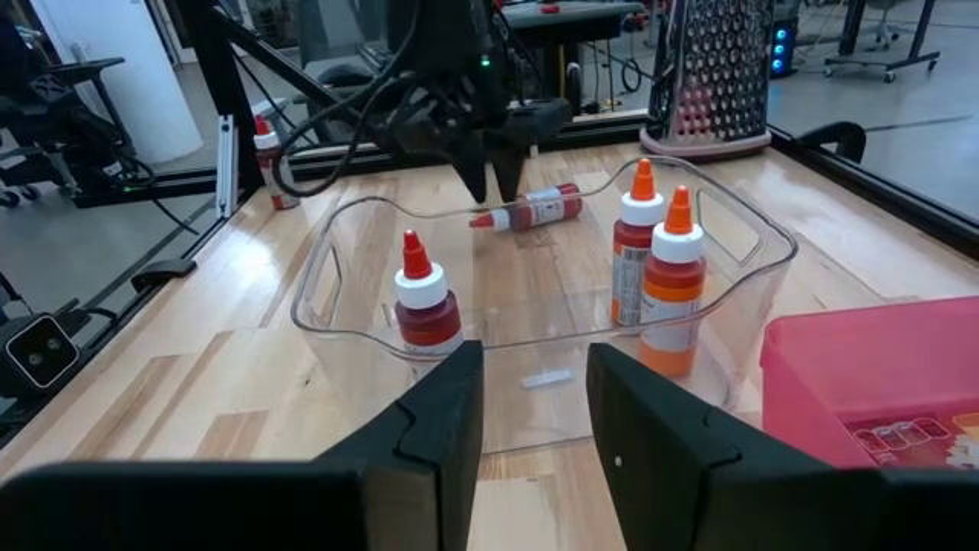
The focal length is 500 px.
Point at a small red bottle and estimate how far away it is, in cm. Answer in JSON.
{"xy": [426, 308], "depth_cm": 25.6}
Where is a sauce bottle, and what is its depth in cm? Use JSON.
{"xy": [644, 201], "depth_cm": 30.8}
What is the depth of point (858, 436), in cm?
25.4
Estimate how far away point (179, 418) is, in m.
0.337
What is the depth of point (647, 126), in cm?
69.2
